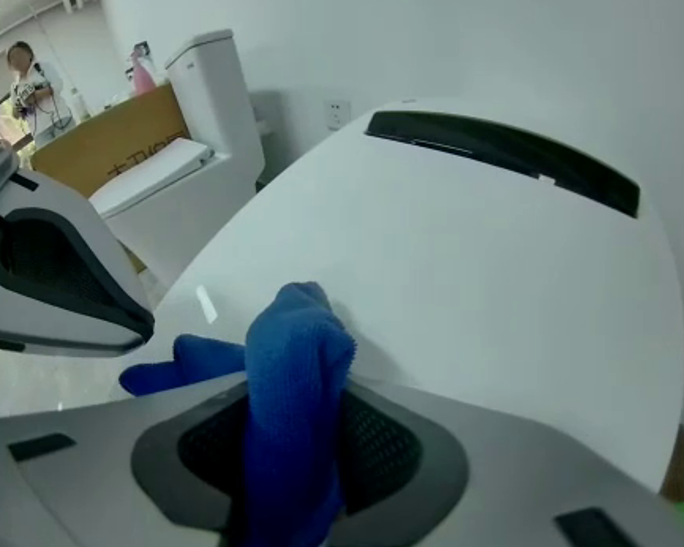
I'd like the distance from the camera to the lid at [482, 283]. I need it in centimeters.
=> Around 14.4 cm
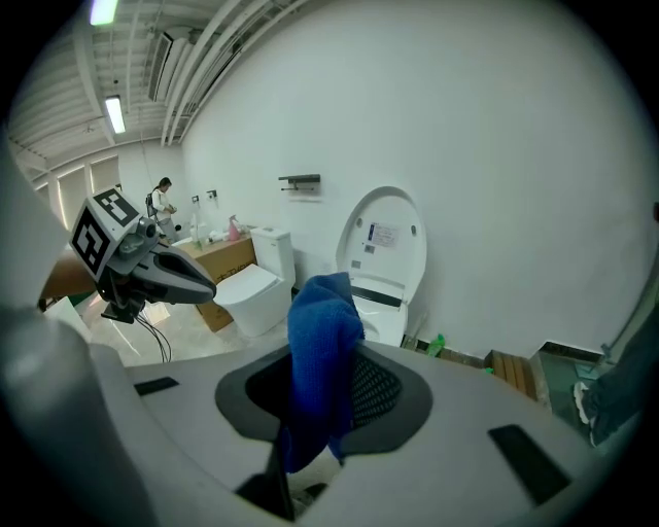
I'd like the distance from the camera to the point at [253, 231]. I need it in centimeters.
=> Around 114.7 cm
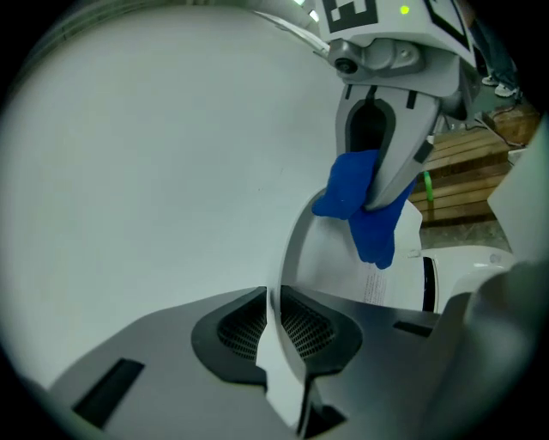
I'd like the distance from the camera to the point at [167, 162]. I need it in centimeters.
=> Around 17.4 cm
